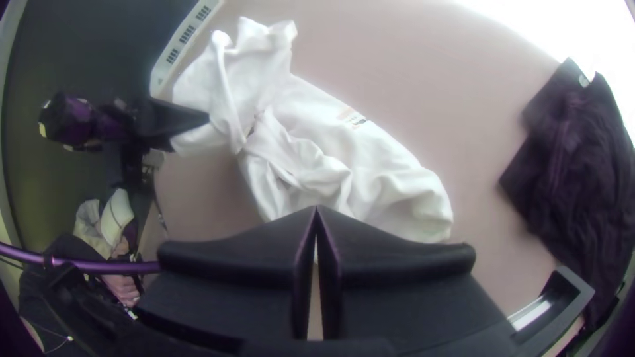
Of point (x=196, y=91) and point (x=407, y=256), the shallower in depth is point (x=407, y=256).
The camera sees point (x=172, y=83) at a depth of 25.3 inches.
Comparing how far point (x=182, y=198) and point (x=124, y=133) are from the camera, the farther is point (x=182, y=198).
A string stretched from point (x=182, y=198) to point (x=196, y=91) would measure 13.5 inches.
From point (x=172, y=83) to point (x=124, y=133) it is 23.0 inches.
